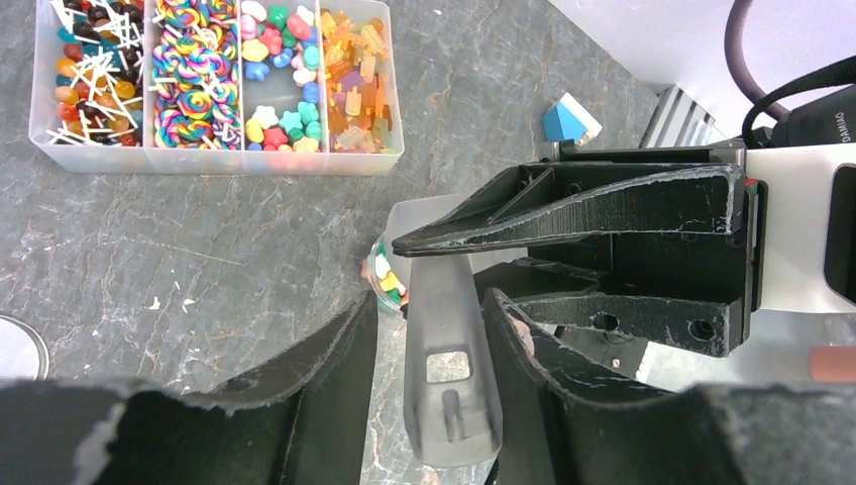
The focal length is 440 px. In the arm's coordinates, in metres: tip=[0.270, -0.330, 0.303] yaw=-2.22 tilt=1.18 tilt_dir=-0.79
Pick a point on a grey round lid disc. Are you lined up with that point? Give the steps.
Grey round lid disc: at (22, 344)
Going straight down, the gripper lands at: (429, 298)
Offset right in the image ≈ -0.234 m
Offset up in the image ≈ -0.004 m
Image right, in the arm's axes = (cos(yaw), sin(yaw)) = (cos(-2.22), sin(-2.22)) = (-0.605, -0.797)
Image up, in the arm's axes = (-sin(yaw), cos(yaw)) = (0.797, -0.605)
Move = offset right × image right + offset up × image up = -0.234 × (-0.605, -0.797) + (-0.004) × (0.797, -0.605) = (0.138, 0.189) m
Goal = tip + move = (0.270, -0.330) + (0.138, 0.189) = (0.408, -0.141) m
Distance to move = √(0.138² + 0.189²) = 0.234 m
Lined up (within 0.02 m)? 0.234 ≥ 0.02, so no
